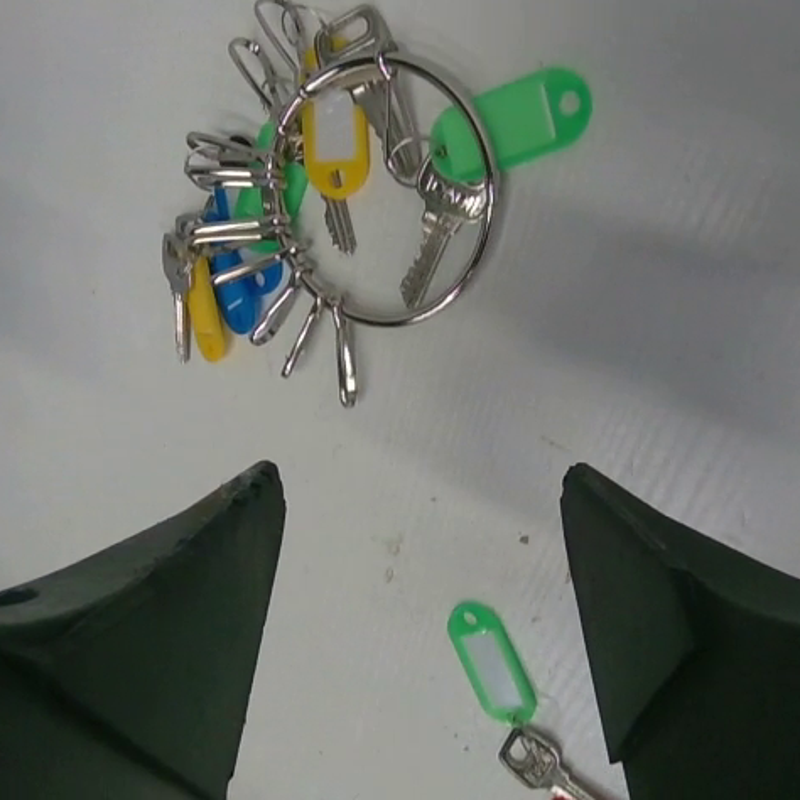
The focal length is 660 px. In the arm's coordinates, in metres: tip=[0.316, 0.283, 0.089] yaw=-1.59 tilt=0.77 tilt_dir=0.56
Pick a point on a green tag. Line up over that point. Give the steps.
Green tag: at (478, 635)
Spot straight below the gripper: (528, 407)
Offset right in the picture ~ -0.015 m
Offset up in the picture ~ -0.088 m
Picture right, in the arm's axes = (cos(yaw), sin(yaw)) = (cos(-1.59), sin(-1.59)) = (-0.019, -1.000)
Picture up, in the arm's axes = (-sin(yaw), cos(yaw)) = (1.000, -0.019)
Move = offset right * picture right + offset up * picture up = -0.015 * (-0.019, -1.000) + (-0.088) * (1.000, -0.019) = (-0.088, 0.017) m
Target = tip + move = (0.316, 0.283) + (-0.088, 0.017) = (0.228, 0.300) m
Length of the move = sqrt((-0.088)**2 + 0.017**2) = 0.090 m
Lined up to begin with (within 0.02 m)? 0.090 >= 0.02, so no
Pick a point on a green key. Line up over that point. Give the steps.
Green key: at (248, 205)
Spot straight below the gripper: (528, 407)
Offset right in the picture ~ -0.104 m
Offset up in the picture ~ 0.063 m
Picture right, in the arm's axes = (cos(yaw), sin(yaw)) = (cos(-1.59), sin(-1.59)) = (-0.019, -1.000)
Picture up, in the arm's axes = (-sin(yaw), cos(yaw)) = (1.000, -0.019)
Move = offset right * picture right + offset up * picture up = -0.104 * (-0.019, -1.000) + 0.063 * (1.000, -0.019) = (0.065, 0.103) m
Target = tip + move = (0.316, 0.283) + (0.065, 0.103) = (0.381, 0.386) m
Length of the move = sqrt(0.065**2 + 0.103**2) = 0.122 m
Lined up to begin with (within 0.02 m)? 0.122 >= 0.02, so no
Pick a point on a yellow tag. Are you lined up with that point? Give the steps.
Yellow tag: at (335, 124)
Spot straight below the gripper: (528, 407)
Offset right in the picture ~ -0.069 m
Offset up in the picture ~ 0.088 m
Picture right, in the arm's axes = (cos(yaw), sin(yaw)) = (cos(-1.59), sin(-1.59)) = (-0.019, -1.000)
Picture up, in the arm's axes = (-sin(yaw), cos(yaw)) = (1.000, -0.019)
Move = offset right * picture right + offset up * picture up = -0.069 * (-0.019, -1.000) + 0.088 * (1.000, -0.019) = (0.089, 0.067) m
Target = tip + move = (0.316, 0.283) + (0.089, 0.067) = (0.405, 0.350) m
Length of the move = sqrt(0.089**2 + 0.067**2) = 0.111 m
Lined up (within 0.02 m)? 0.111 >= 0.02, so no
